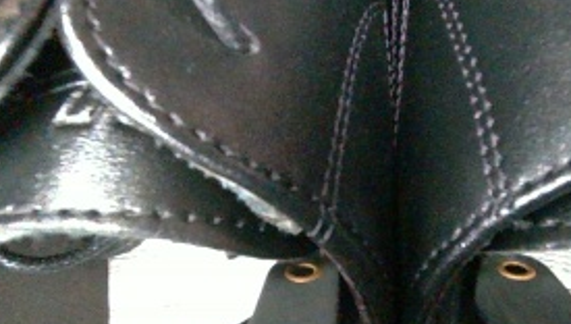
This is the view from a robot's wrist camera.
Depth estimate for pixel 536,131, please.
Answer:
Approximately 56 millimetres.
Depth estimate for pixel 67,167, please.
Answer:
Approximately 62 millimetres.
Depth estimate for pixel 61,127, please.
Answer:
Approximately 65 millimetres.
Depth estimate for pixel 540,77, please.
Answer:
Approximately 59 millimetres.
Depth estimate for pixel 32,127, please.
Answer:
Approximately 66 millimetres.
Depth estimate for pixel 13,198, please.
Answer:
Approximately 62 millimetres.
